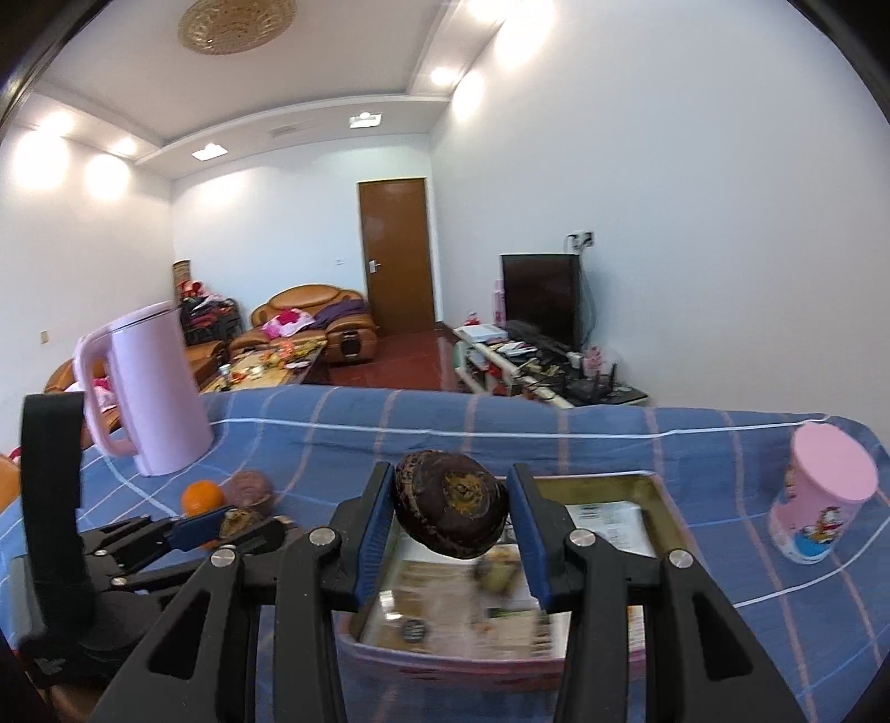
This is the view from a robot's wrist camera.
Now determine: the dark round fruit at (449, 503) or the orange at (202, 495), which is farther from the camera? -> orange
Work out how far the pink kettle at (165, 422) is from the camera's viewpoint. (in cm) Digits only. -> 33.0
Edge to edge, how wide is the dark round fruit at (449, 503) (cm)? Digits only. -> 3.9
